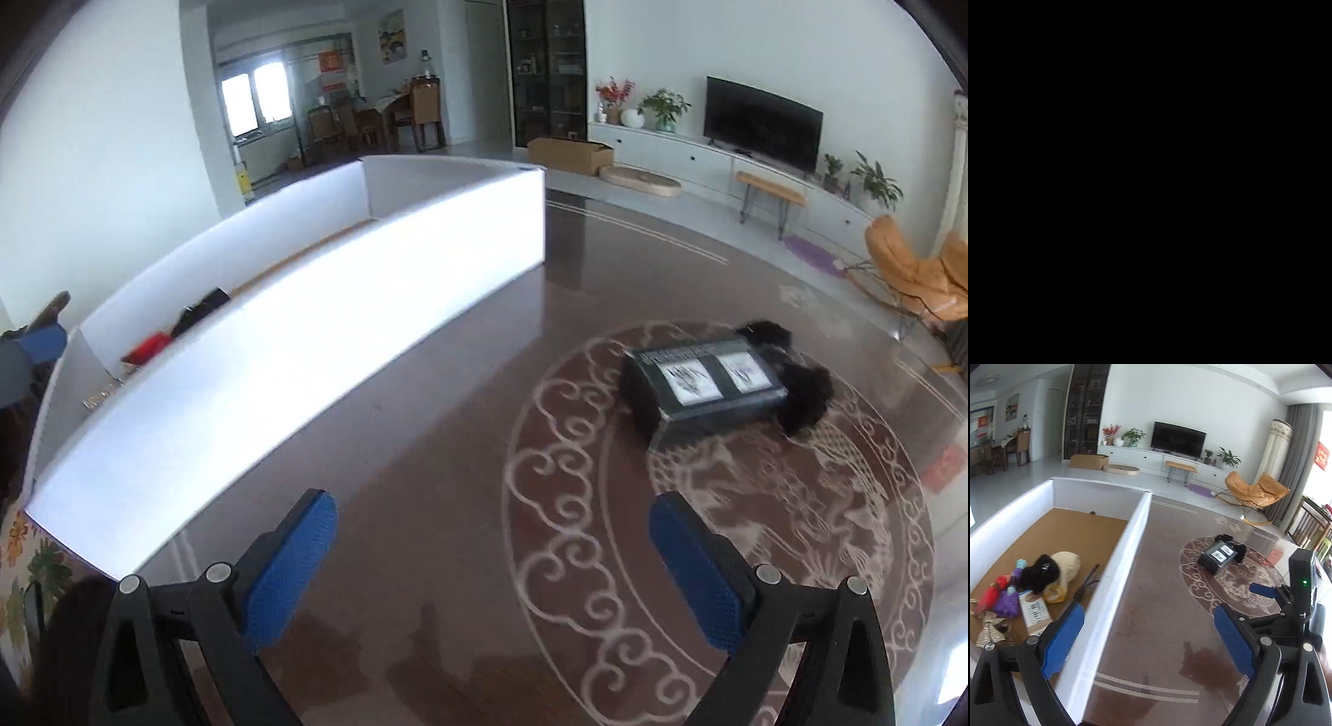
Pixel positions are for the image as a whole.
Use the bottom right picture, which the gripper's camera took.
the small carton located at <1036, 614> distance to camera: 190 mm.
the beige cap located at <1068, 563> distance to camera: 272 mm.
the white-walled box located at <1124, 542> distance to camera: 252 mm.
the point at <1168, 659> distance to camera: 216 mm.
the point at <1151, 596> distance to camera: 305 mm.
